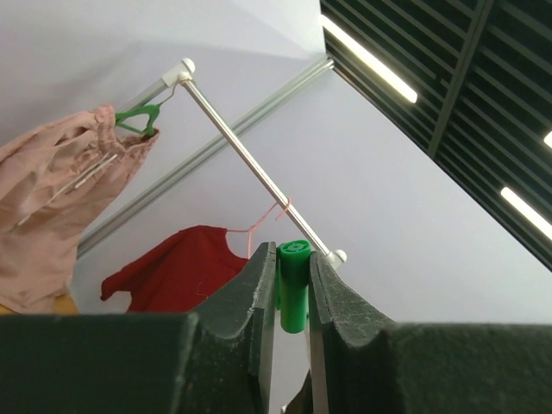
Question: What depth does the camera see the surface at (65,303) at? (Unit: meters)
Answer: Close to 0.884 m.

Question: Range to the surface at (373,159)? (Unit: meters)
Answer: Estimated at 0.968 m.

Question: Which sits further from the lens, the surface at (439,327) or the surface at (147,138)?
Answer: Probably the surface at (147,138).

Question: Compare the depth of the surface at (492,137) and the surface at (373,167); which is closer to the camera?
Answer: The surface at (373,167) is nearer.

